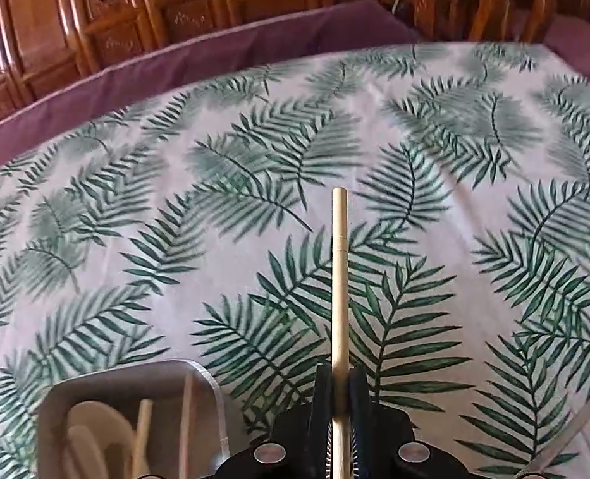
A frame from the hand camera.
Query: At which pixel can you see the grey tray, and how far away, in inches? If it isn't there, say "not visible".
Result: (119, 378), 7.4 in
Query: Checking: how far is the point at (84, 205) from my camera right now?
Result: About 14.6 in
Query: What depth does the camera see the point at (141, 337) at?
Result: About 10.3 in
